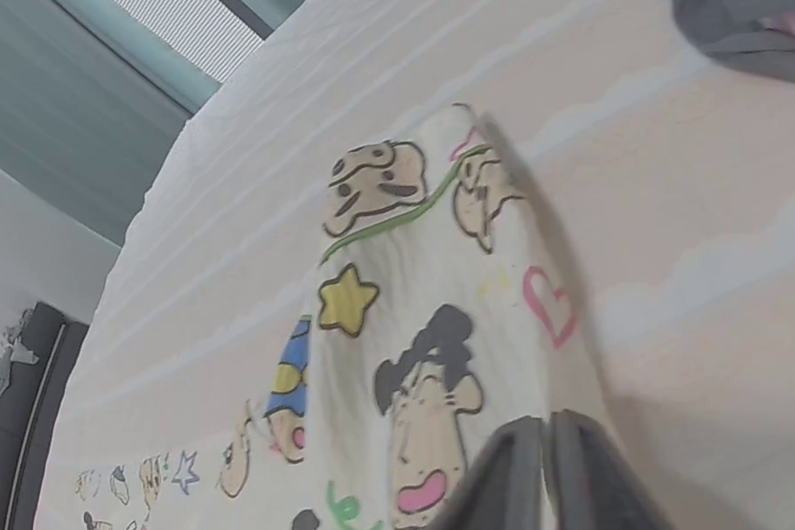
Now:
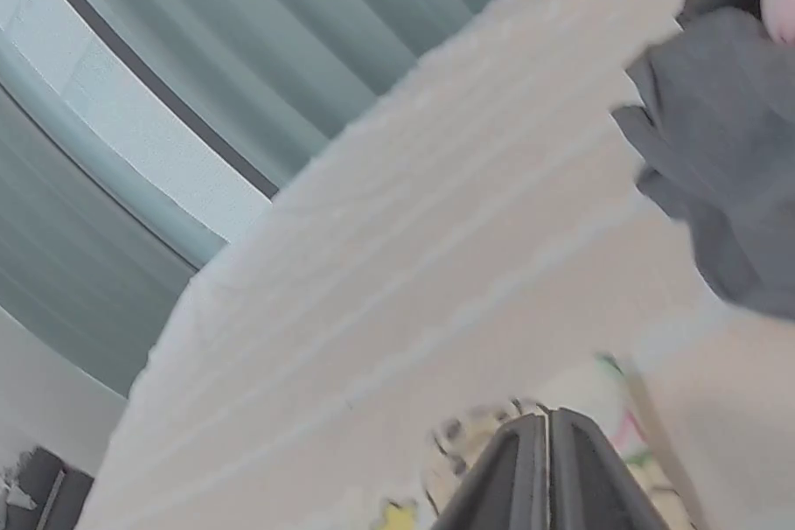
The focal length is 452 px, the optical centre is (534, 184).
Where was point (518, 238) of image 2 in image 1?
[506, 23]
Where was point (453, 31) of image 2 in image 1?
out of view
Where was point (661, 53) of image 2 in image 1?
out of view
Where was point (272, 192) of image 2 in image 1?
[269, 32]
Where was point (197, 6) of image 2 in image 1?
out of view
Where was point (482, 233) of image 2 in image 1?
[472, 24]
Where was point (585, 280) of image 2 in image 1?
[566, 49]
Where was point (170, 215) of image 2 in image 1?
[167, 60]
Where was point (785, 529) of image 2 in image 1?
[736, 254]
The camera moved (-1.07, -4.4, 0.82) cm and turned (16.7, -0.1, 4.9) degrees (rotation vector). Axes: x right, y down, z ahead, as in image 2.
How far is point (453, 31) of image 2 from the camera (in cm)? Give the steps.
Match in image 1: out of view, so can't triangulate
Depth by eye ~ 121.5 cm
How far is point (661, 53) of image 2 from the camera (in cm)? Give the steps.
Match in image 1: out of view, so can't triangulate
Depth by eye ~ 21.1 cm
